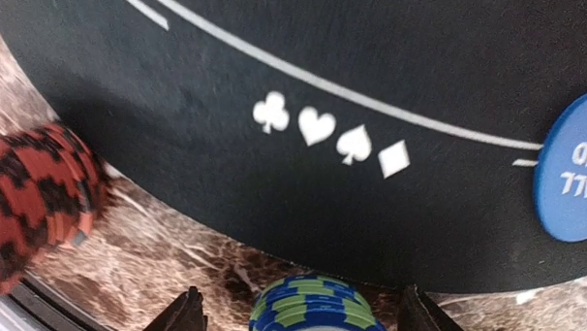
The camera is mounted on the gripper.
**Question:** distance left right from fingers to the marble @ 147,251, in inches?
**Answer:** Left: 2.1 in

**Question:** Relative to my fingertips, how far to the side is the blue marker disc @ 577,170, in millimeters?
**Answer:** Right: 79 mm

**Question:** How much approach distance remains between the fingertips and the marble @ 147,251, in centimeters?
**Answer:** 1.2 cm

